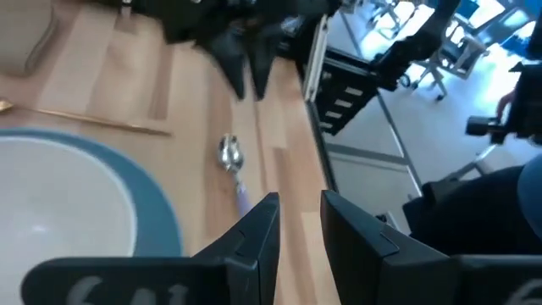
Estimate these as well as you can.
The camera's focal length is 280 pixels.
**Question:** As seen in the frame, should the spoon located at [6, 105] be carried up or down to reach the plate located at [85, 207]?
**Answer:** Down.

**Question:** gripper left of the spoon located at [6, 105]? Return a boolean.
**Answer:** False

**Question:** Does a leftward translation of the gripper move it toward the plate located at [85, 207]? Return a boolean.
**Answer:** True

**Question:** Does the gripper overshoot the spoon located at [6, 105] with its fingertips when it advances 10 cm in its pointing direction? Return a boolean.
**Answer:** False

